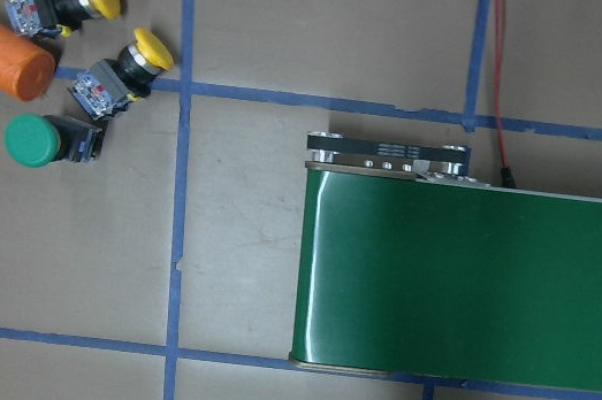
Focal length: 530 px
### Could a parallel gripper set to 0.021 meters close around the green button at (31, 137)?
Nope.

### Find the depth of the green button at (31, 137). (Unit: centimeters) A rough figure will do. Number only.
38

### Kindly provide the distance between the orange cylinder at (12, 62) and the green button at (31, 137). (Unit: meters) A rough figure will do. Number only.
0.07

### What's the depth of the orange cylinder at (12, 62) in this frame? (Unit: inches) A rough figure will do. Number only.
16

